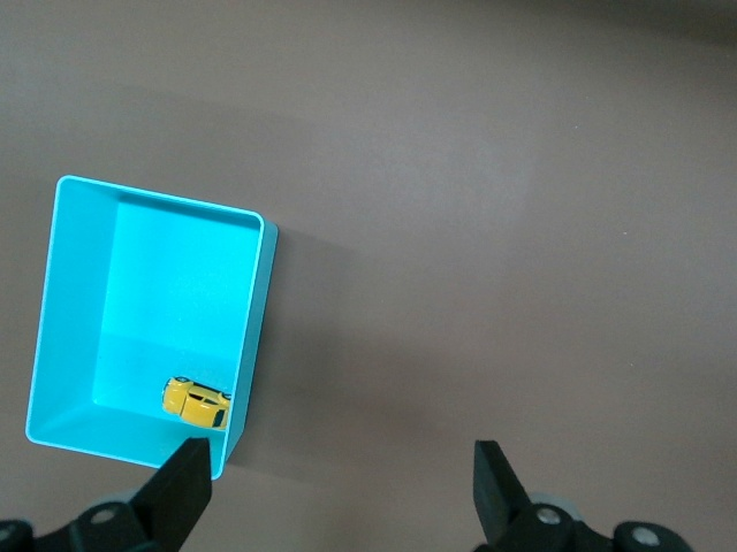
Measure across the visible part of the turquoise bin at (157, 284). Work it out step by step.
Physical span ≈ 25.3 cm
Opposite edges: (41, 309), (257, 346)
Span in the image = √((257 - 41)² + (346 - 309)²) = 219 px
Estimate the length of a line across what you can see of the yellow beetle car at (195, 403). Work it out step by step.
Physical span ≈ 5.1 cm
Opposite edges: (188, 422), (203, 385)
Span in the image = √((203 - 188)² + (422 - 385)²) = 40 px
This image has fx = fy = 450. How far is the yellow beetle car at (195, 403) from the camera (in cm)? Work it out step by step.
Distance from the camera = focal length × physical span / span in the image = 450 × 5.1 / 40 = 57.4 cm
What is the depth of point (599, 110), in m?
0.57
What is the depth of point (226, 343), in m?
0.62
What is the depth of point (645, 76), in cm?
56.6
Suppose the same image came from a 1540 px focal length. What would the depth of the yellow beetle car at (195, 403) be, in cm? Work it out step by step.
Distance from the camera = focal length × physical span / span in the image = 1540 × 5.1 / 40 = 196.3 cm
